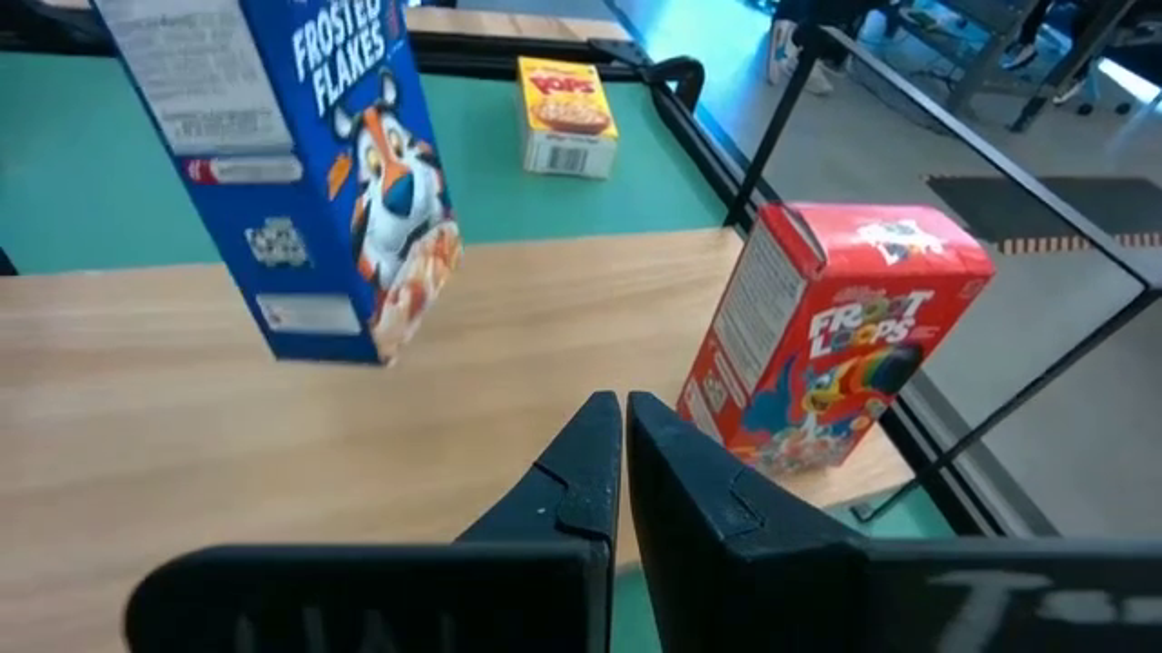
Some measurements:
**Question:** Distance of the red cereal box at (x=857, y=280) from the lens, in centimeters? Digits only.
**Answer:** 18.8

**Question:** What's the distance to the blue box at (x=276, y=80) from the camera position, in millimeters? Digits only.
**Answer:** 134

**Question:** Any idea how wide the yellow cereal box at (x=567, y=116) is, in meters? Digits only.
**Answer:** 0.075

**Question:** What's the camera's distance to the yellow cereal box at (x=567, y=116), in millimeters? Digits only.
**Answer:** 469

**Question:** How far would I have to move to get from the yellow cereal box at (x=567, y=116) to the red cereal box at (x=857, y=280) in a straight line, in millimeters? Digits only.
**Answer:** 334

